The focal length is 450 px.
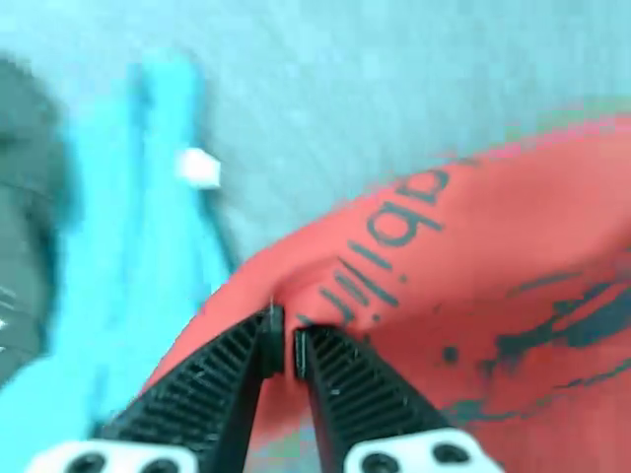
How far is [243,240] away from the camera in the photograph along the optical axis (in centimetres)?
25.0

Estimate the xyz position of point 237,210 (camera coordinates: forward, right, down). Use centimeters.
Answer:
(25.2, -3.9, -1.2)

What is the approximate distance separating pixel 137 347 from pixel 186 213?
0.07m

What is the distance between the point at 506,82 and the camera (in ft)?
0.86

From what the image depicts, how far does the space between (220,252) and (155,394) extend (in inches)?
5.81

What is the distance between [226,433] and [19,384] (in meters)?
0.20

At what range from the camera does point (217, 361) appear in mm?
103

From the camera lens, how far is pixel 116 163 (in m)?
0.24

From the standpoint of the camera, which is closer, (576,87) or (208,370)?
(208,370)

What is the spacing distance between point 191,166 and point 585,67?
0.24 m

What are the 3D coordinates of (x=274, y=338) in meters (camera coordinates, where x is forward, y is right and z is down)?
(0.118, -0.008, 0.028)

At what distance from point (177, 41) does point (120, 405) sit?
20.2 centimetres

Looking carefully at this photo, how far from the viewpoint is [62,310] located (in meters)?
0.24

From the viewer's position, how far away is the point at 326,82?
261 millimetres

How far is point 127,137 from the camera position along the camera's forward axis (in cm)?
24.3

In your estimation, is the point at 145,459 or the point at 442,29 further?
the point at 442,29

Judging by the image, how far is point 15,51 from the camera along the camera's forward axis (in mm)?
258

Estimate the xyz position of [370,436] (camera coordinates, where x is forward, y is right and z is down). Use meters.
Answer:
(0.082, 0.012, 0.037)

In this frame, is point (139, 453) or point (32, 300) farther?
point (32, 300)

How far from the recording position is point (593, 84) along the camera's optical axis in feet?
0.87

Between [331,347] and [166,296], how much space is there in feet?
0.46

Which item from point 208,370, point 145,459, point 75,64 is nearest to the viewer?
point 145,459

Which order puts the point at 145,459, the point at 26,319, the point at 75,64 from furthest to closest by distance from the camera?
the point at 75,64 → the point at 26,319 → the point at 145,459
